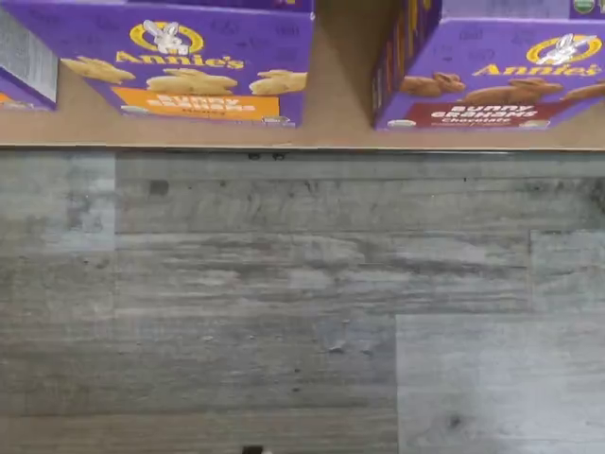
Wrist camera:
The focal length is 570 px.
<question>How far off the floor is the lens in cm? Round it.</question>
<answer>The camera is at 51 cm.</answer>
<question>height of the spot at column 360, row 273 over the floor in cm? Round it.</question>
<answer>It's 0 cm up.</answer>
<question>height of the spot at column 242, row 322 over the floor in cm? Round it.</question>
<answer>Its height is 0 cm.</answer>
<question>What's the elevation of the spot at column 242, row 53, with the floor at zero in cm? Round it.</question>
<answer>It's 22 cm up.</answer>
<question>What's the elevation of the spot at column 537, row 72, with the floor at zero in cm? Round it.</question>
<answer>Its height is 21 cm.</answer>
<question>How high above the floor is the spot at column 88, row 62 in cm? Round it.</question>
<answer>Its height is 20 cm.</answer>
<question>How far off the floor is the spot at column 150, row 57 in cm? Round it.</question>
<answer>It's 21 cm up.</answer>
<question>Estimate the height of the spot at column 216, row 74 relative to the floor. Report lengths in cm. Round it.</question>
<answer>It's 19 cm up.</answer>
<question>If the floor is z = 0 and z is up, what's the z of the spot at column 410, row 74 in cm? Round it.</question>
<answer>It's 20 cm up.</answer>
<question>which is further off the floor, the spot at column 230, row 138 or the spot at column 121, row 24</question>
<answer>The spot at column 121, row 24 is higher.</answer>
